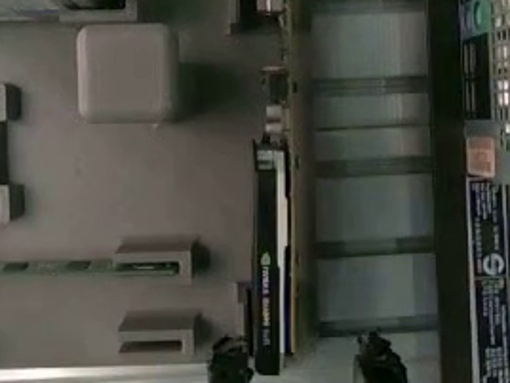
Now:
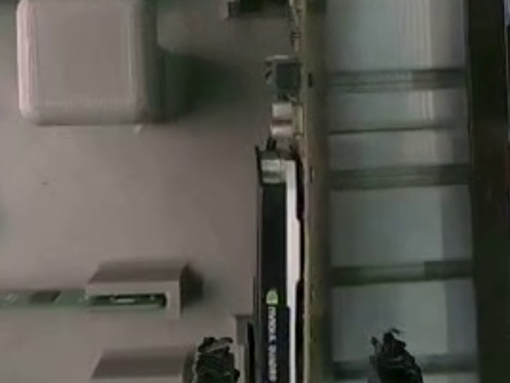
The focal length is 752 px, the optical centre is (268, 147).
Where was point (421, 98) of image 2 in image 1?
[392, 100]
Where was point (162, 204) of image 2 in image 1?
[175, 189]
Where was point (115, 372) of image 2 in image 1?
[137, 326]
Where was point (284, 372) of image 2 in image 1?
[275, 319]
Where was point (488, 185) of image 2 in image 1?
[443, 173]
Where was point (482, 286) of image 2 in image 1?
[442, 258]
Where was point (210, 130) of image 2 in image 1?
[215, 127]
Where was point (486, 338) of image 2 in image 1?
[445, 300]
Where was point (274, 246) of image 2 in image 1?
[268, 219]
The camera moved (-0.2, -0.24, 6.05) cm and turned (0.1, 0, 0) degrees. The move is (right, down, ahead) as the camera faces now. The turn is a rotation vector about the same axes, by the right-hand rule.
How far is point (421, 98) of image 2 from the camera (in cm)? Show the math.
Match in image 1: (392, 100)
Lens distortion: small
Corrected for the turn = (392, 100) rotated by (-0.1, 0, 0) degrees = (392, 101)
Parallax in x = 392 − 421 = -29 px
Pixels from centre = 392 − 268 = 124 px
Depth = (focal length × move right − pixels from centre × move ahead) / parallax = (752 × (-0.2) − 124 × 6.05) / (-29) = (-150.4 − 750.2) / (-29) = -900.6 / (-29) = 31.1 cm
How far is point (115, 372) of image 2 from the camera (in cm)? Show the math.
Match in image 1: (137, 326)
Lens distortion: small
Corrected for the turn = (137, 326) rotated by (-0.1, 0, 0) degrees = (137, 327)
Parallax in y = 327 − 372 = -45 px
Pixels from centre = 327 − 147 = 180 px
Depth = (focal length × move down − pixels from centre × move ahead) / parallax = (752 × (-0.24) − 180 × 6.05) / (-45) = (-180.48 − 1089) / (-45) = -1269.48 / (-45) = 28.2 cm
